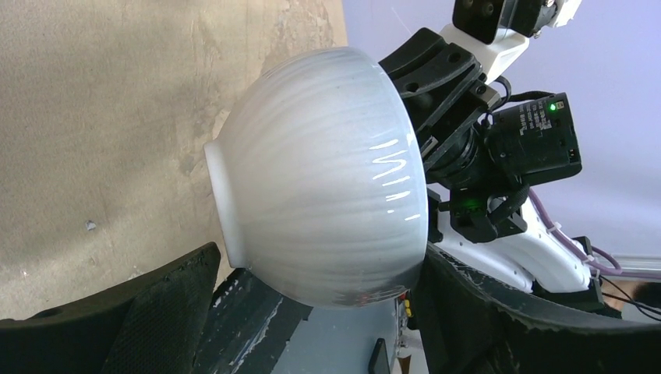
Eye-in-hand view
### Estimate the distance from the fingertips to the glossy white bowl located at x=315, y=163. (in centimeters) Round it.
5

